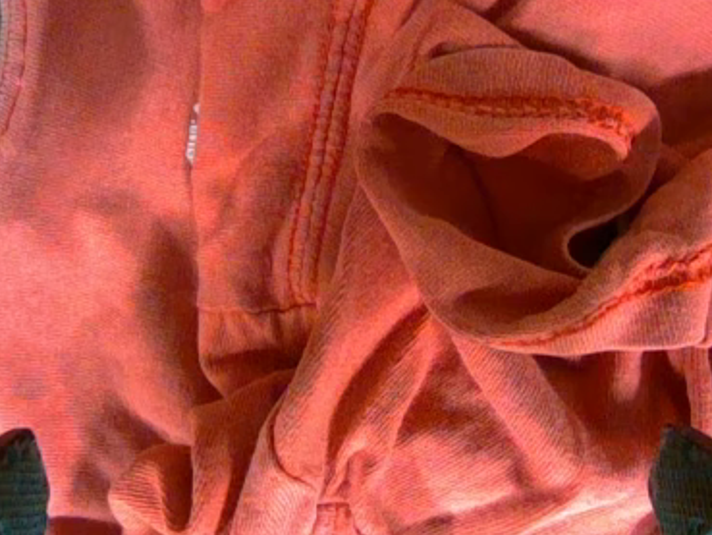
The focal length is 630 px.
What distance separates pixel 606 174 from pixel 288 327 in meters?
0.072

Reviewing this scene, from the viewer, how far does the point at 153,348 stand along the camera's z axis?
0.476ft

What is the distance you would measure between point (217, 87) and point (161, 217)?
0.104 ft

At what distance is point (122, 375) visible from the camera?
0.485 ft

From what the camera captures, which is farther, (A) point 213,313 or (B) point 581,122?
(A) point 213,313

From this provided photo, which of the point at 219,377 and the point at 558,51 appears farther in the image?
the point at 219,377

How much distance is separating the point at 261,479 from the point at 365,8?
96mm

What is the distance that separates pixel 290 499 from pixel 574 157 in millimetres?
88

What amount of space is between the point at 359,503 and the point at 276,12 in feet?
0.332

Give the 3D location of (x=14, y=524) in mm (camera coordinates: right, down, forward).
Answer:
(-48, 36, 88)

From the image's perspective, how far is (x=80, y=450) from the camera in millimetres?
155

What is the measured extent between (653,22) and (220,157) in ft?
0.297

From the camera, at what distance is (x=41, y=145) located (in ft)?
0.431

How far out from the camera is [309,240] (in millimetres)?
132

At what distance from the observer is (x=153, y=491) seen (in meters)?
0.138

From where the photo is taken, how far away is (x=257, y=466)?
0.128 metres

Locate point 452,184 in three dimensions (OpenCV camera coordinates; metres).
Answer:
(0.019, -0.017, 0.124)

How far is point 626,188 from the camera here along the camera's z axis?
120 mm

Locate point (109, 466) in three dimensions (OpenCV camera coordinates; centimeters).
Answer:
(-6.0, 4.8, 15.4)

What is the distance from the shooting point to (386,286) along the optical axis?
124 mm

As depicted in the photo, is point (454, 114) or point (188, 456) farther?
point (188, 456)
